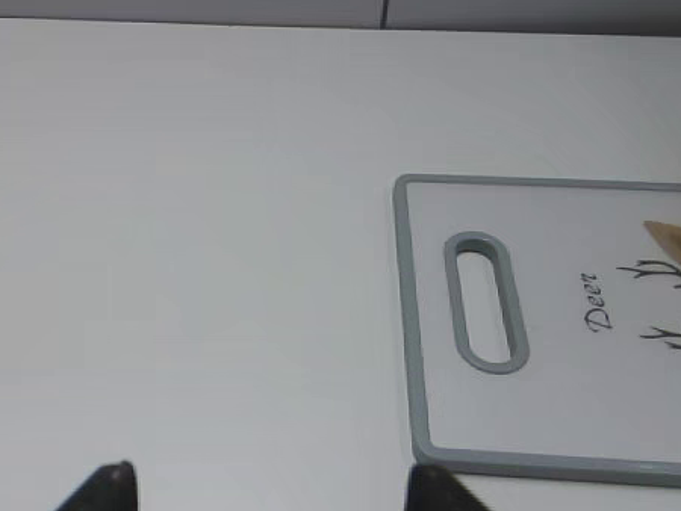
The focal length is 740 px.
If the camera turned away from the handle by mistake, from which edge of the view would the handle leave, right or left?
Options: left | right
right
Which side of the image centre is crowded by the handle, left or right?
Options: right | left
right
